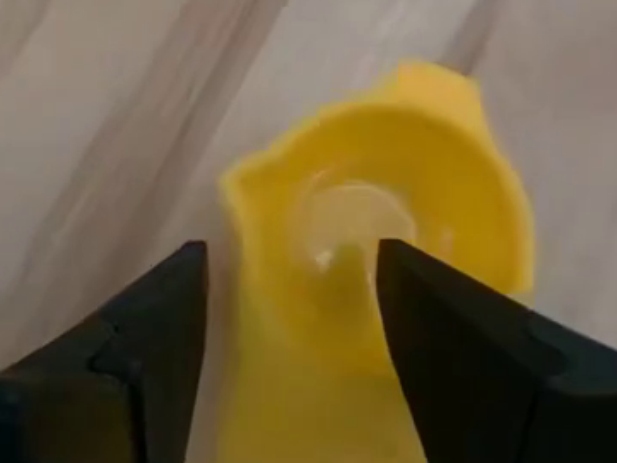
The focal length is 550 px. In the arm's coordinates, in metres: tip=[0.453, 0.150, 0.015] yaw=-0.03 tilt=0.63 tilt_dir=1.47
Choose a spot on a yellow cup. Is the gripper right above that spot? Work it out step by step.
Yellow cup: pixel (388, 169)
Spot straight below the gripper: (287, 262)
Gap right in the image ≈ 0.021 m
Gap up in the image ≈ 0.020 m
Image right, in the arm's axes = (cos(yaw), sin(yaw)) = (cos(-0.03), sin(-0.03)) = (1.000, -0.030)
Image up, in the arm's axes = (-sin(yaw), cos(yaw)) = (0.030, 1.000)
Move = gap right × image right + gap up × image up = 0.021 × (1.000, -0.030) + 0.020 × (0.030, 1.000) = (0.022, 0.019) m
Target = tip + move = (0.453, 0.150) + (0.022, 0.019) = (0.475, 0.169) m
Length of the move = √(0.022² + 0.019²) = 0.029 m
Lined up (within 0.02 m)? 0.029 ≥ 0.02, so no
